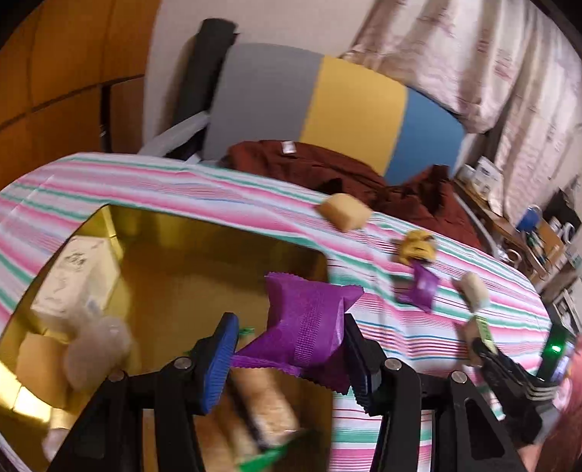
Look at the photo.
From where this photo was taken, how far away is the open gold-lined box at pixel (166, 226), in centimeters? 23.8
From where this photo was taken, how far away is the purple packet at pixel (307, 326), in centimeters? 9.4
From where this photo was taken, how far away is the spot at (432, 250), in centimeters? 32.7
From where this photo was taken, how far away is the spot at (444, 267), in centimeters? 38.7
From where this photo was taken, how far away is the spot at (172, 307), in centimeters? 20.0
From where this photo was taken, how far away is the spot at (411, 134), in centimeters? 84.7
